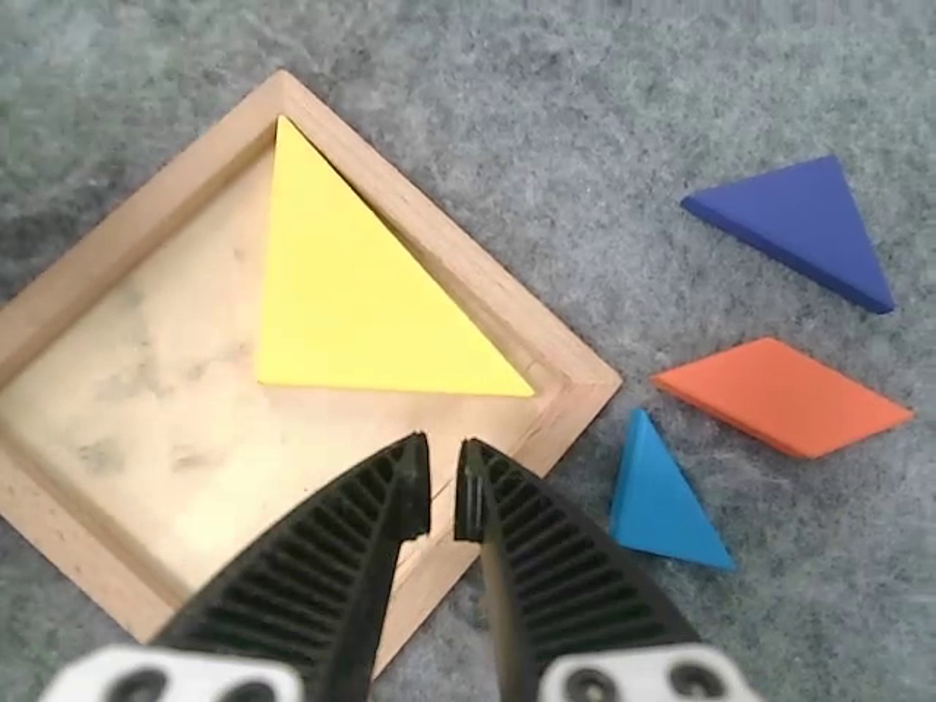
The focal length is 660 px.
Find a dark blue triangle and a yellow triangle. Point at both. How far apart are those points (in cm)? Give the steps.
Dark blue triangle: at (797, 220), depth ~ 18.7 cm
Yellow triangle: at (359, 300), depth ~ 16.4 cm
Gap across the image ~ 12.2 cm
Depth gap = 18.7 - 16.4 = 2.3 cm
Straight-line distance = sqrt(gap across the image**2 + depth gap**2) = sqrt(12.2**2 + 2.3**2) = 12.4 cm
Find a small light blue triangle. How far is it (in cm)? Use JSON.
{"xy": [658, 499], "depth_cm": 16.8}
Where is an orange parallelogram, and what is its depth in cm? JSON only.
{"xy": [783, 397], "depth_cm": 17.7}
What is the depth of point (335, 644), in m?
0.080
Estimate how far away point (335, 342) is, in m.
0.162
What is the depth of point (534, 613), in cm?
8.7
